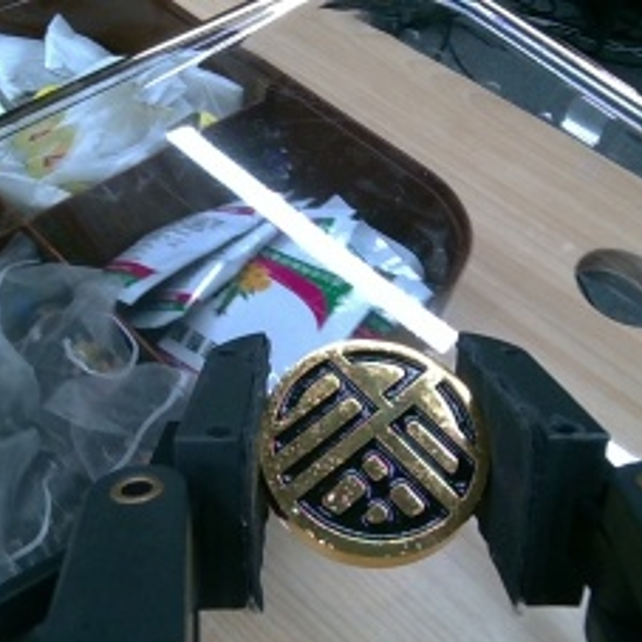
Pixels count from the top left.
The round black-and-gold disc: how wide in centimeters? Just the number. 3.1
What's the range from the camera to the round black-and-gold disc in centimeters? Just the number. 8.5
